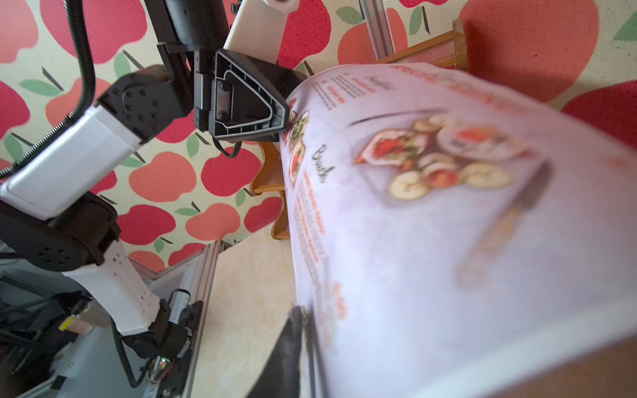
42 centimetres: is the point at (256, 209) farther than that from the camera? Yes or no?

Yes.

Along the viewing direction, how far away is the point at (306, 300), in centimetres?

9.1 centimetres.

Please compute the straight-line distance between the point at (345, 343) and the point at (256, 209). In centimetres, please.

74.7 centimetres.

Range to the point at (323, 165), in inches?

3.9 inches.

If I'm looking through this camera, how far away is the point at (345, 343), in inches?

2.8 inches.

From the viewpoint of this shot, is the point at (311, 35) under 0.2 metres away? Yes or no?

No.

